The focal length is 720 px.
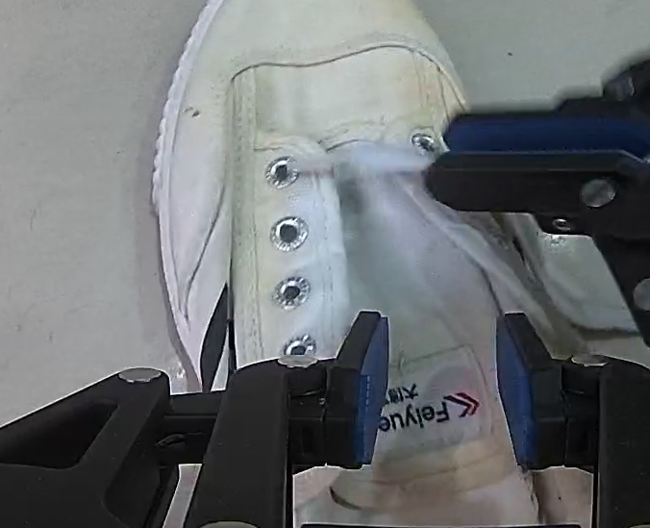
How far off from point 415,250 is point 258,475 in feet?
0.38

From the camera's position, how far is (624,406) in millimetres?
90

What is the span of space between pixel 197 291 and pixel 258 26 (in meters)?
0.08

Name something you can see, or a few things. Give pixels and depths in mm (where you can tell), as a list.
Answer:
- tongue (437,413)
- white canvas shoe (312,147): 192 mm
- white lace (388,205)

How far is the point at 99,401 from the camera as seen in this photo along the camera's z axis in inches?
3.85

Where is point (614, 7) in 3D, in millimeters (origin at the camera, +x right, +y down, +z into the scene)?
(142, -126, 323)

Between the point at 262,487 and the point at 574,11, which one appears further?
the point at 574,11

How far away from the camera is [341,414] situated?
10.7cm

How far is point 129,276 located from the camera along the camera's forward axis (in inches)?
9.06

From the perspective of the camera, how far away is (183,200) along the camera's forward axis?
184 mm

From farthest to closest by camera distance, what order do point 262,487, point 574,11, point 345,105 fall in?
point 574,11
point 345,105
point 262,487

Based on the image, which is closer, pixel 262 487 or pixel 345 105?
pixel 262 487

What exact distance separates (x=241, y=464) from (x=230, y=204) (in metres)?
0.11

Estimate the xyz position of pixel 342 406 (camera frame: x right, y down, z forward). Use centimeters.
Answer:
(0.2, 2.1, 10.9)

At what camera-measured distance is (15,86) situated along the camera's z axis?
239mm

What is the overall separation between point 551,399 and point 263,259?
9.2cm

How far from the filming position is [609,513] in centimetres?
6.6

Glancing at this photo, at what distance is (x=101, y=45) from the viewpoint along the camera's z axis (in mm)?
252
